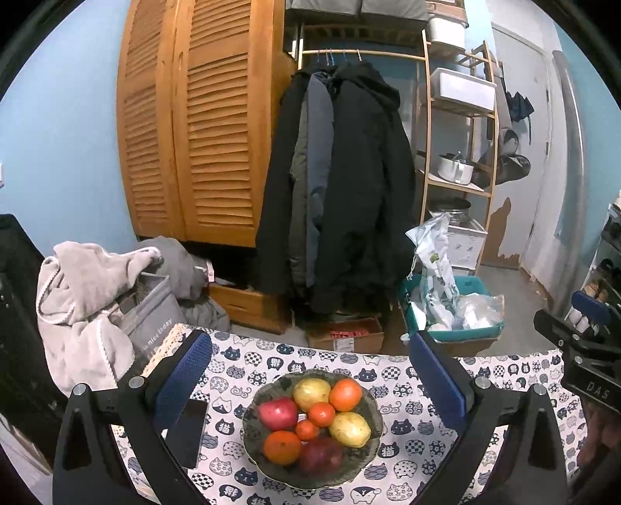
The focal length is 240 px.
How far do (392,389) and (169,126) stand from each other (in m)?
1.037

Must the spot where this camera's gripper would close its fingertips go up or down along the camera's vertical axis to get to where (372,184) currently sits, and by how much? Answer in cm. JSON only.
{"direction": "up", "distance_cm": 24.0}

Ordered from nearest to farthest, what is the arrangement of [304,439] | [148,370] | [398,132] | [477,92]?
[304,439], [148,370], [477,92], [398,132]

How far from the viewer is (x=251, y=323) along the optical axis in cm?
101.9

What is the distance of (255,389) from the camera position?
1.461 feet

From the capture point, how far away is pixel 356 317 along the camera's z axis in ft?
3.163

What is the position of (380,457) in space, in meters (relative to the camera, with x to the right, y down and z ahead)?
(0.125, 0.342, 0.299)

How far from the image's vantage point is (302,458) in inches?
11.15

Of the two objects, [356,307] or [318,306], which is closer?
[318,306]

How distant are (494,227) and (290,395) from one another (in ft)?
6.111

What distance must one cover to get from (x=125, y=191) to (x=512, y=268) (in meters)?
2.763

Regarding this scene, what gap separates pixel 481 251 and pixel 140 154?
145.6cm

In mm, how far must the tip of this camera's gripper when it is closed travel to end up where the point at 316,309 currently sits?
603

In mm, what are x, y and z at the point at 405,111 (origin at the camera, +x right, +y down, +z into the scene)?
(443, -690, 871)

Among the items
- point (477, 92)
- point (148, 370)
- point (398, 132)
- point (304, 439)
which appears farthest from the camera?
point (398, 132)

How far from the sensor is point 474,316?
0.615 meters

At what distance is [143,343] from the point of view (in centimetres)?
45.6

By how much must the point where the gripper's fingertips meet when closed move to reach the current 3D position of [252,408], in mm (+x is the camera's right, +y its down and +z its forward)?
(-104, 235, 242)

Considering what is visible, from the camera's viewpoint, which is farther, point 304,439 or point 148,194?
point 148,194

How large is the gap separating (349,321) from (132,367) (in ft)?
2.605

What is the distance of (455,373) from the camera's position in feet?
0.221

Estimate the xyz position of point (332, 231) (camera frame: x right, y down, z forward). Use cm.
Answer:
(5.9, -7.9, 61.0)

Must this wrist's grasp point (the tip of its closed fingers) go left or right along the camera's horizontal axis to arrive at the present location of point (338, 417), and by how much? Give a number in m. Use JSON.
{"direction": "right", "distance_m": 0.051}

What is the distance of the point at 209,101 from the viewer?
0.594 meters

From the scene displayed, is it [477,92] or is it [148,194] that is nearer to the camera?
[477,92]

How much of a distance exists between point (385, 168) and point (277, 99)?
387mm

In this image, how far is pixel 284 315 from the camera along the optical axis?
39.90 inches
